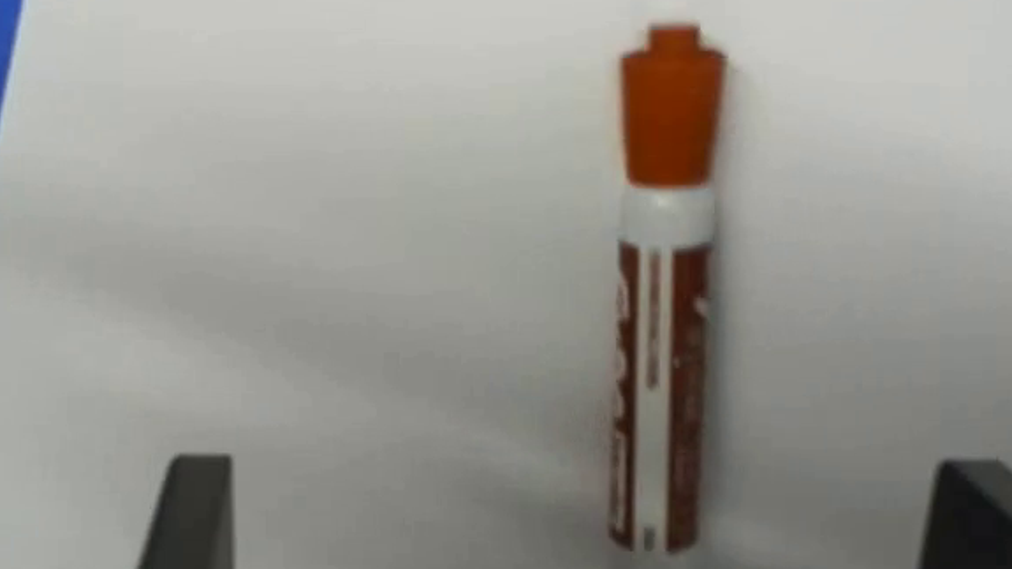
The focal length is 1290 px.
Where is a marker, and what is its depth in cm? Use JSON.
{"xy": [676, 74], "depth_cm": 22.6}
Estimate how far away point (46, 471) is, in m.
0.30
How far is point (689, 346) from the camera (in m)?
0.24
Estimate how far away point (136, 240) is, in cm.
27.1
